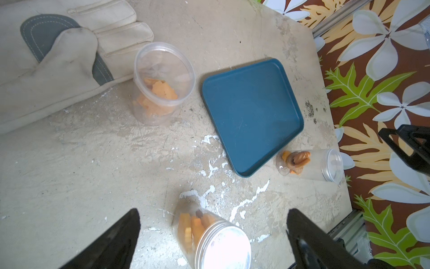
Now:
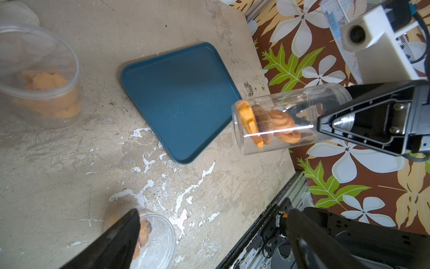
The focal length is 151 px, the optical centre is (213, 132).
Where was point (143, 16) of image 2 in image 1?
[223, 33]
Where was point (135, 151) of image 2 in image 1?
[204, 156]
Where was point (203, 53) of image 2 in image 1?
[269, 69]
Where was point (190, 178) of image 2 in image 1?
[245, 192]
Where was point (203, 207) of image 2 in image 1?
[254, 225]
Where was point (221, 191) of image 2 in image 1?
[272, 213]
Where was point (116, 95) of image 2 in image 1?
[195, 102]
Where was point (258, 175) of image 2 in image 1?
[311, 204]
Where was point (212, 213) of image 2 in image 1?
[262, 233]
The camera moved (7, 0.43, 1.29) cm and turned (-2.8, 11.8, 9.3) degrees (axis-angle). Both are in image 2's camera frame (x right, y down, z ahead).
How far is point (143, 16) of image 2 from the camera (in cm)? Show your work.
Match in image 1: (223, 33)
Lens distortion: small, but non-square pixels can throw off triangulation
Estimated depth: about 34.6 cm
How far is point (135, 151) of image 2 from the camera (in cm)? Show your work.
Match in image 1: (204, 156)
Lens distortion: small
Without the rotation = (204, 156) rotated by (2.8, -11.8, -9.3) degrees = (176, 153)
Parallax in x = 176 - 135 = 41 px
Pixels from centre = 176 - 213 = -37 px
Depth = (focal length * move right - pixels from centre * move ahead) / parallax = (151 * 7 - (-37) * 1.29) / 41 = (1057 - (-47.73)) / 41 = 1104.73 / 41 = 26.9 cm
